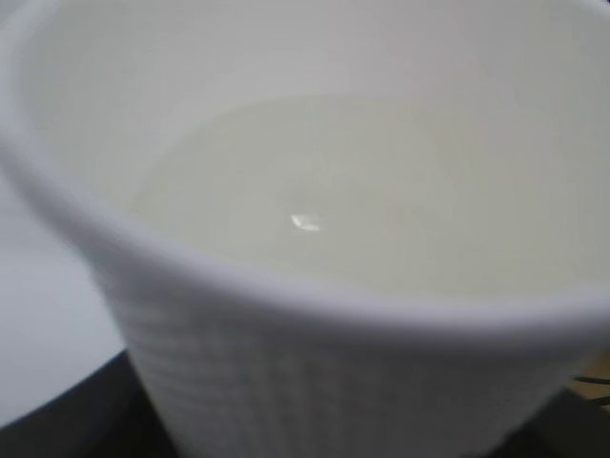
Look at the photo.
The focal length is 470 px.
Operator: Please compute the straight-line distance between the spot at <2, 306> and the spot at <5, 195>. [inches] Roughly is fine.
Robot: 6
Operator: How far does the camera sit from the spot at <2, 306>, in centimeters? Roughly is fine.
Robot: 31
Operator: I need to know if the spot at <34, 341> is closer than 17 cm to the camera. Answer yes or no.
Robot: no
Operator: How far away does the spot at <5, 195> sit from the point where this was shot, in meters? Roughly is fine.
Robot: 0.42
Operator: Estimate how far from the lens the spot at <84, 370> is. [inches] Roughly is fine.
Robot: 11
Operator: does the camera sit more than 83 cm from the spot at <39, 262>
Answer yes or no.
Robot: no
